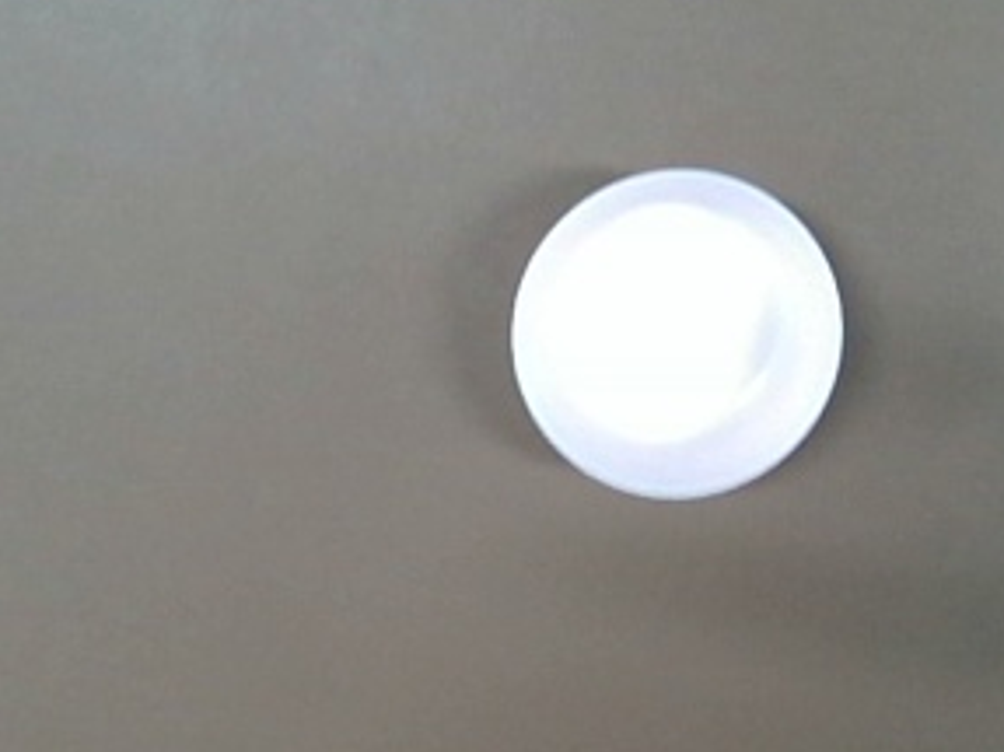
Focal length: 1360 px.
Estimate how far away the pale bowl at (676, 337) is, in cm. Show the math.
Actual size ~ 12.5 cm
Edges: (508, 334), (844, 334)
Size in pixels = 844 - 508 = 336 px
Depth = focal length * actual size / size in pixels = 1360 * 12.5 / 336 = 50.6 cm
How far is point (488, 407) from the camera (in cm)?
55.3
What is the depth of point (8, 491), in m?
0.571
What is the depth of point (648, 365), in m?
0.526
